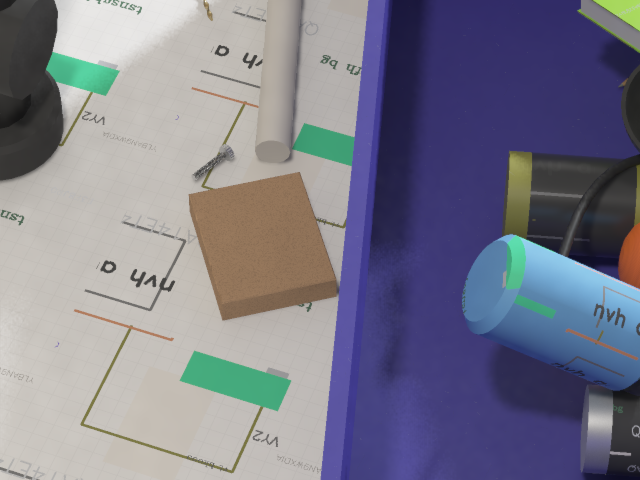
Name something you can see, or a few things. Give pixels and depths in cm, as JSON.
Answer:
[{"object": "bolt", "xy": [223, 154], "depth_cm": 167.1}]

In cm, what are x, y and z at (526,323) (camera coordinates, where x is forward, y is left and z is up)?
(141.9, -12.4, -5.0)

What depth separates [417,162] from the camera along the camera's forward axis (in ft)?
5.494

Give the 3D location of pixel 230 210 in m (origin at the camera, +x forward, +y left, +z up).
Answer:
(1.624, 0.061, 0.020)

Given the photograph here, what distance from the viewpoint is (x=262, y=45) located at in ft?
5.727

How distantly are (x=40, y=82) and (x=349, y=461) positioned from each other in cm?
37.9

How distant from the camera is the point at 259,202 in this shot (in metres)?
1.628

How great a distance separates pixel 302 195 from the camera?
163.2 centimetres

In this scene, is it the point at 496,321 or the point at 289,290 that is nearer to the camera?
the point at 496,321

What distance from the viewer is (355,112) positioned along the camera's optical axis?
1707 mm

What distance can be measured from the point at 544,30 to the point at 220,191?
291 millimetres

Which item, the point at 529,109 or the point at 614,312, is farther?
the point at 529,109

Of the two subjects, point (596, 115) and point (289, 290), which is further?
point (596, 115)

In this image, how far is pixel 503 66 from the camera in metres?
1.731

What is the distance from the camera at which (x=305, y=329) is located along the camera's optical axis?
158.8cm

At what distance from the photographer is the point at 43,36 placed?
1.609m

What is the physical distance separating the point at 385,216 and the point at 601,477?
251 millimetres

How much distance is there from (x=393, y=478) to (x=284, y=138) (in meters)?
0.278
